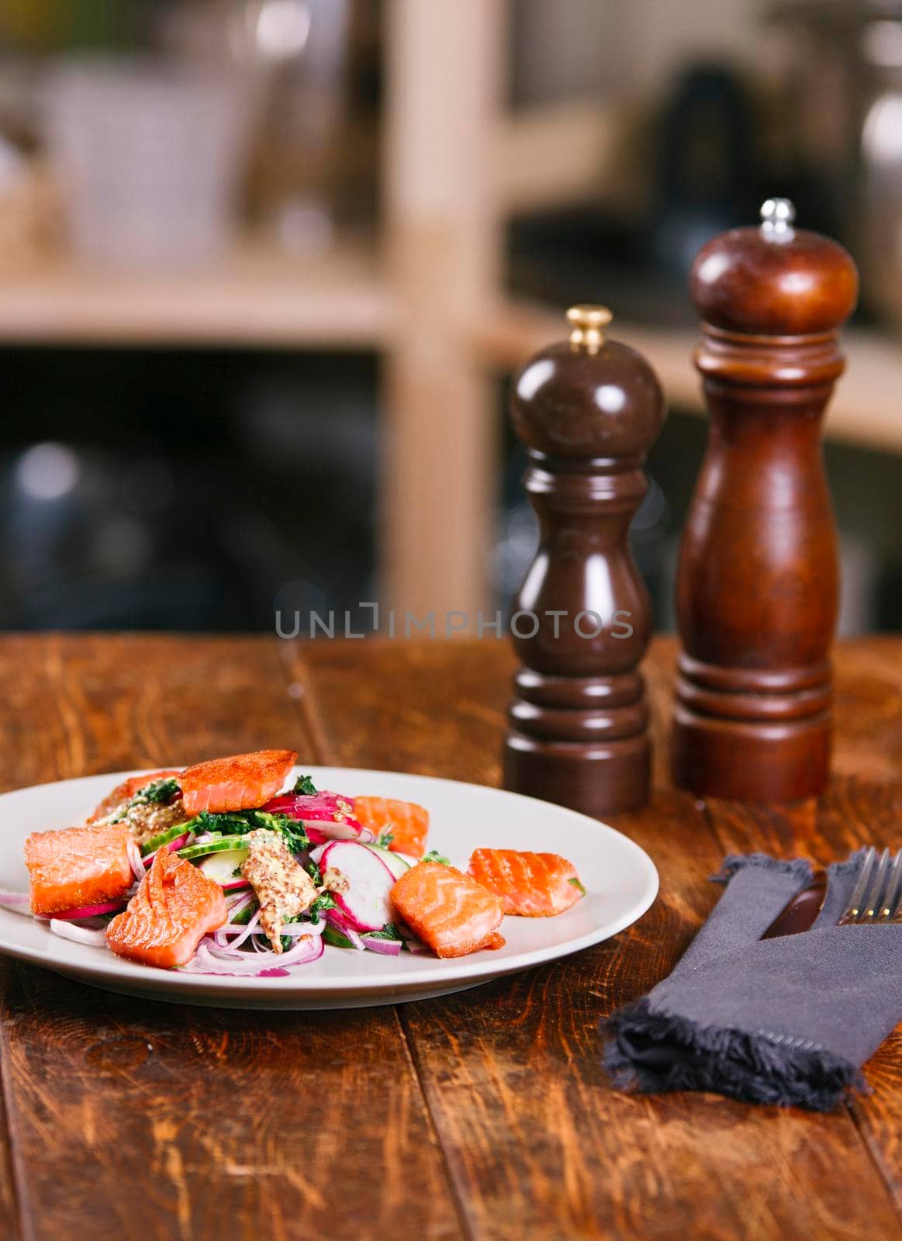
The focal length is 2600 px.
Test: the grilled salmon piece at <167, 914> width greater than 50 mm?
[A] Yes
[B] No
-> [B]
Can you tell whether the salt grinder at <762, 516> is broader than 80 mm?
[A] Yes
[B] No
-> [B]
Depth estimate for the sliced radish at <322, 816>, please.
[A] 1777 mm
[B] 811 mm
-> [B]
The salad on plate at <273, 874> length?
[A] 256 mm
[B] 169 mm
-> [B]
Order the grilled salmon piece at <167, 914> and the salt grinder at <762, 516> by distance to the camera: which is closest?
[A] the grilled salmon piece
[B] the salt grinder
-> [A]
